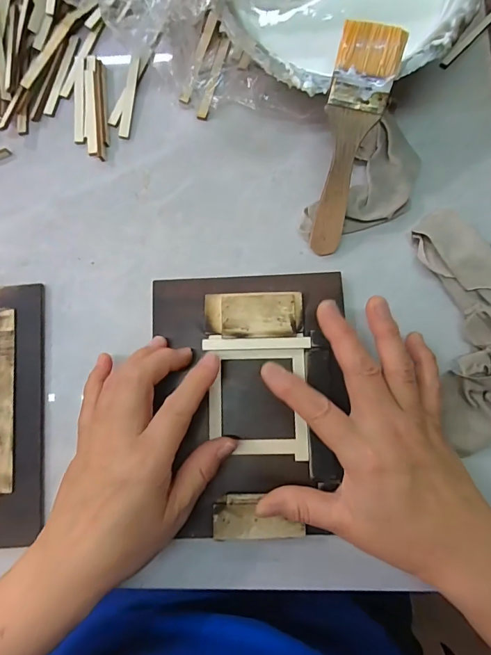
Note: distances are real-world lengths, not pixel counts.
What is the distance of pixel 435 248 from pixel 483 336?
2.87 inches

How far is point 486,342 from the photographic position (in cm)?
28.7

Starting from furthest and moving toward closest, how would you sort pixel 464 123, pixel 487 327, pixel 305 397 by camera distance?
pixel 464 123 → pixel 487 327 → pixel 305 397

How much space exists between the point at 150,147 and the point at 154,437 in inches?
9.74

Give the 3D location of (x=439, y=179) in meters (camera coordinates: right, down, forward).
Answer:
(0.158, -0.120, 0.321)

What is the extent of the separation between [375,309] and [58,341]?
0.242m

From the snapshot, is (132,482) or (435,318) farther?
(435,318)

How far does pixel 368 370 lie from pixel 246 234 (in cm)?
15.1

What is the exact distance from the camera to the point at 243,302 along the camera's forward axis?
0.968 feet

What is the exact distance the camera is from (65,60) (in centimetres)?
35.3

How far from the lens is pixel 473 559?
0.702 feet

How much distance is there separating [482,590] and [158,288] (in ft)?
0.914

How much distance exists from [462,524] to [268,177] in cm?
28.2

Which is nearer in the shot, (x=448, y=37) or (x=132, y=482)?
(x=132, y=482)

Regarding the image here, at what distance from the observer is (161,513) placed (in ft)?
0.778

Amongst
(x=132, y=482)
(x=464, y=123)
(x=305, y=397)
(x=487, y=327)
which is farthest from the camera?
(x=464, y=123)

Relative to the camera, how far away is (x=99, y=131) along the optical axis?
339 millimetres

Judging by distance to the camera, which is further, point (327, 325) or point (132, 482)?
point (327, 325)

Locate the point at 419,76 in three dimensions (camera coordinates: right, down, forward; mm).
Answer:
(147, -213, 335)

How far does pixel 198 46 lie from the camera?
341 mm

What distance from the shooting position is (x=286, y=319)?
0.959 ft

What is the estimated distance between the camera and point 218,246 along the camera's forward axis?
1.057ft

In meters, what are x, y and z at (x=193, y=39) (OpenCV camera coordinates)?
(-0.045, -0.248, 0.339)
